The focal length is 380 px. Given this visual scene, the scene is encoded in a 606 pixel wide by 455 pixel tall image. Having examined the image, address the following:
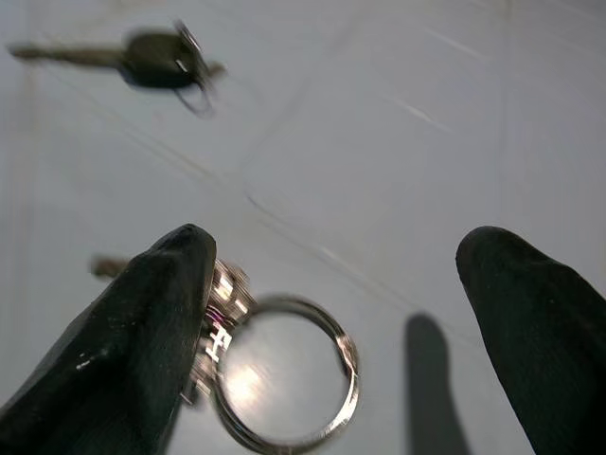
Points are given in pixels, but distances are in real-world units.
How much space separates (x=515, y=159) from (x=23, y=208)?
0.696 feet

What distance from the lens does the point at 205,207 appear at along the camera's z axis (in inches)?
5.21

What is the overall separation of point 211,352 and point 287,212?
5.6 centimetres

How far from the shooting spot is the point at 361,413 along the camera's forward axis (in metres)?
0.103

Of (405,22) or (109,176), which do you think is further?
(405,22)

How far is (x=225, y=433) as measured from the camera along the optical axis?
0.305ft

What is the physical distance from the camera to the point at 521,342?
72mm

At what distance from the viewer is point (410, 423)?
0.104 meters

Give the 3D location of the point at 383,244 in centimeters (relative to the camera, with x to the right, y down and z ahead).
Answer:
(3.0, 0.9, 14.1)

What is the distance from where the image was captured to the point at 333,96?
19.1 cm

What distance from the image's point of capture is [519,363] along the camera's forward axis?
7.2 cm

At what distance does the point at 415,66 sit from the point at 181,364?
21.7 centimetres

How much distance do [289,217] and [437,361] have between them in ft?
0.223

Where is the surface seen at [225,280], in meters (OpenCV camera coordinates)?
(-0.023, 0.018, 0.117)

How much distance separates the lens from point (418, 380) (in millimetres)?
112

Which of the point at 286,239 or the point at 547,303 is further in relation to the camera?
the point at 286,239

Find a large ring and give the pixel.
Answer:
(285,374)

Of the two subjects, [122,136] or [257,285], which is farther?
[122,136]
